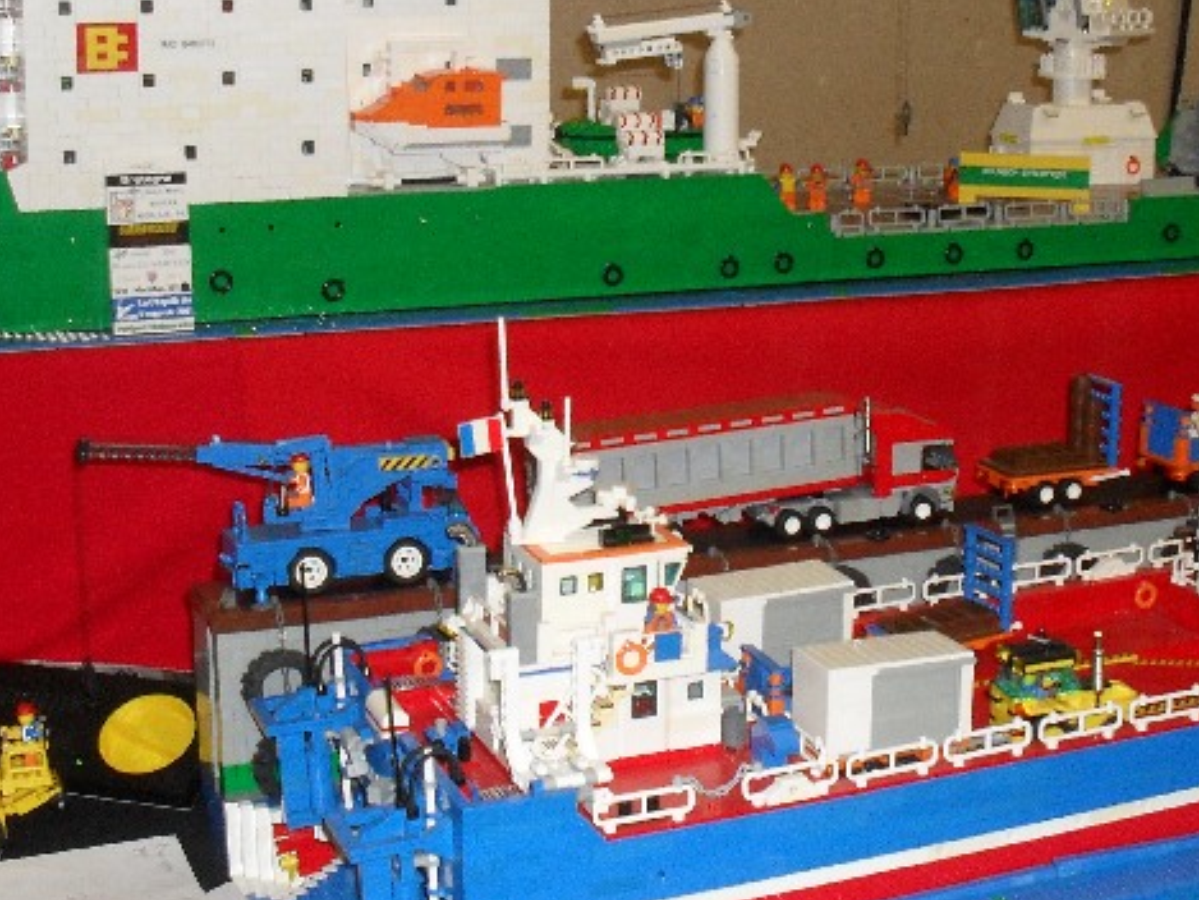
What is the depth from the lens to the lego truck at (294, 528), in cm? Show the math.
Edges: (78, 463), (454, 463)
Actual span across the line of sight ≈ 24.4 cm
Span in pixels = 454 − 78 = 376 px
Focal length ≈ 2070 px
Distance = focal length × actual span ÷ span in pixels = 2070 × 24.4 ÷ 376 = 134.3 cm
